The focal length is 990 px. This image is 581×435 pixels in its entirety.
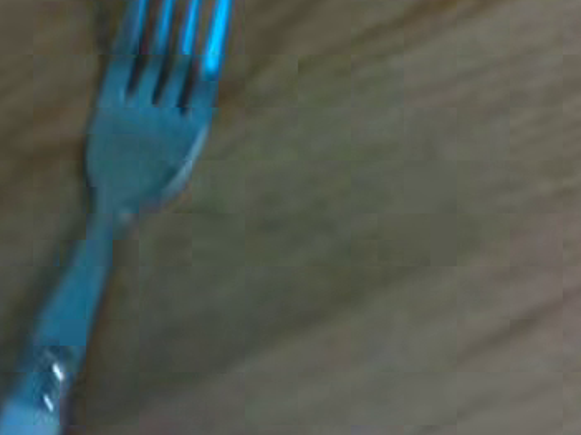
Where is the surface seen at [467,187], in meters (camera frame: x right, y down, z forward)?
(0.042, -0.007, 0.240)

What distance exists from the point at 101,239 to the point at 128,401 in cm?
3.9

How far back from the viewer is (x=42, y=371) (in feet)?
0.732

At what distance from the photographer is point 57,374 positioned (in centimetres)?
22.3

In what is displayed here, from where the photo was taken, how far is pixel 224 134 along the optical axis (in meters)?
0.245

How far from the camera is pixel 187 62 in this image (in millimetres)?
245

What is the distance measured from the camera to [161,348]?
0.235 metres

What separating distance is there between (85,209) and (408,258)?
0.260 feet

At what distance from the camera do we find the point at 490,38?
0.247 m

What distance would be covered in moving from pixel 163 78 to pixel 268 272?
0.180 feet

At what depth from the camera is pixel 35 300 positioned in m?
0.238

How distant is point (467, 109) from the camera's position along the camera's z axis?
24.4cm

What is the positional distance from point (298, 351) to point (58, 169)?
0.244ft

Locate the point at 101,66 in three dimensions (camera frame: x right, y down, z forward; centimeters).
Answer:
(-4.7, -3.8, 24.9)

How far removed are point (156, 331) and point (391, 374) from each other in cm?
5.7

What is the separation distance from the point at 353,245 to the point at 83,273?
6.4 centimetres

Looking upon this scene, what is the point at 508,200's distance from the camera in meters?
0.239

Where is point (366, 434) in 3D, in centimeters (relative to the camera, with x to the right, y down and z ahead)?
(1.8, 5.0, 22.9)
